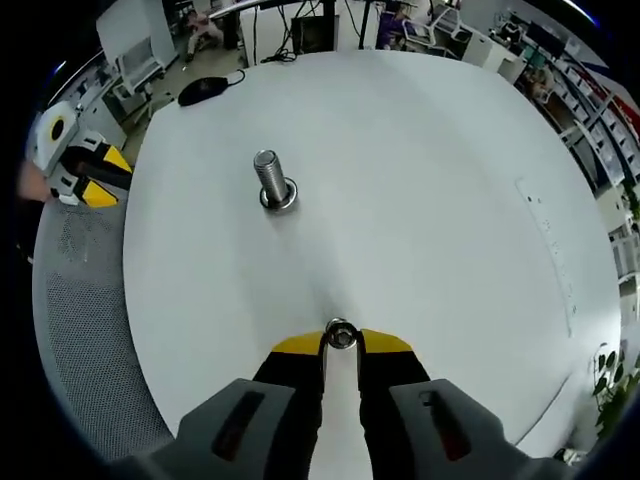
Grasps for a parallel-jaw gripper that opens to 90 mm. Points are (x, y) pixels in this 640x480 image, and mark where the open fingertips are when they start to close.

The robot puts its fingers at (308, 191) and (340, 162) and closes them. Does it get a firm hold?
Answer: No

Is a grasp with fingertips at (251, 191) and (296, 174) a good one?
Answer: Yes

